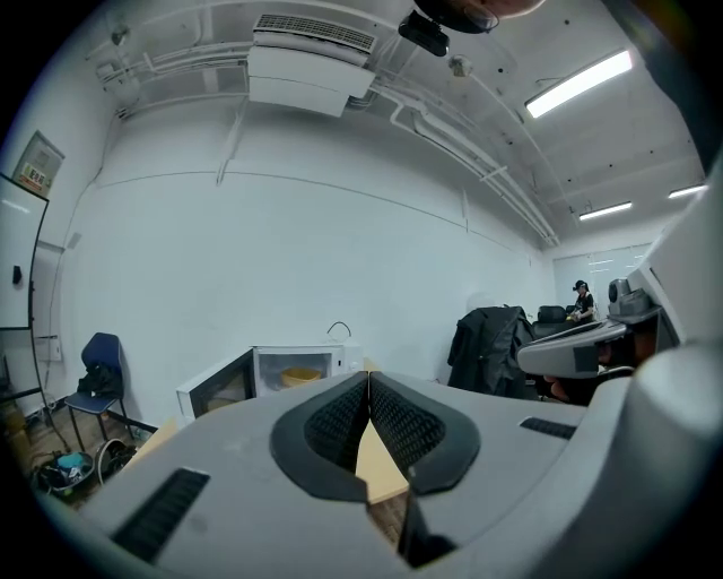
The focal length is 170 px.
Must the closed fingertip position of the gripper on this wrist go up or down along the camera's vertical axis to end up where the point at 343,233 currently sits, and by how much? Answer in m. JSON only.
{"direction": "up", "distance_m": 0.473}

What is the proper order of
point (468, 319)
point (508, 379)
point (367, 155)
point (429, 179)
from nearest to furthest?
point (508, 379) → point (468, 319) → point (367, 155) → point (429, 179)

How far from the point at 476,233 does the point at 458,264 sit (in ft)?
2.110

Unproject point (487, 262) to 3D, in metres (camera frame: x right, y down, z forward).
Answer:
(1.665, -0.350, 1.985)

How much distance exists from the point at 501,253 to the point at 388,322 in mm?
2253

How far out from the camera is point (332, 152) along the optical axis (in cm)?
125.7

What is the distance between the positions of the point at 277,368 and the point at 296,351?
0.753 ft

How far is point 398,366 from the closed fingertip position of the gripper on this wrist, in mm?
1409

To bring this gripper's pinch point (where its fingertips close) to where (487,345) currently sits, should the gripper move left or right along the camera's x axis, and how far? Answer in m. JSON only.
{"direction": "right", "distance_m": 0.575}

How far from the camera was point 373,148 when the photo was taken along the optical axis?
1.424 metres

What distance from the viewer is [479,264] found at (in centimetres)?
190.1

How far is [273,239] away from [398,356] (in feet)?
4.281

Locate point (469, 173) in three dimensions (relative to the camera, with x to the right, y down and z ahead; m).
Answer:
(1.620, -1.766, 2.069)

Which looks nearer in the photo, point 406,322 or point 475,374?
point 475,374

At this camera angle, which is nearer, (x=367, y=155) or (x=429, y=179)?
(x=367, y=155)

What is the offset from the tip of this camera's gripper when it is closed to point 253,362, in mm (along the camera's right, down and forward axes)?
(-383, 199, 390)

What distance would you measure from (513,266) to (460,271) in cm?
165.8

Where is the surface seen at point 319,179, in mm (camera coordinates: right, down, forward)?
(-351, -873, 1199)

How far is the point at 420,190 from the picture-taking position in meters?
1.601

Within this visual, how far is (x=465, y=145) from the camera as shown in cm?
121.3

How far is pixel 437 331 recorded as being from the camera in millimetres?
1541

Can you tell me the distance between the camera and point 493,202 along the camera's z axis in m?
2.251

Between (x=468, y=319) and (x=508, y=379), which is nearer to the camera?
(x=508, y=379)

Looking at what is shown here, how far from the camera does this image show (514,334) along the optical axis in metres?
0.670

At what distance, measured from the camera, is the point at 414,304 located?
144.7cm

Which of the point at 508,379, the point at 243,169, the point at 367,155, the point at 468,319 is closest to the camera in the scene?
the point at 508,379

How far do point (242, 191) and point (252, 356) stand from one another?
3.757 feet
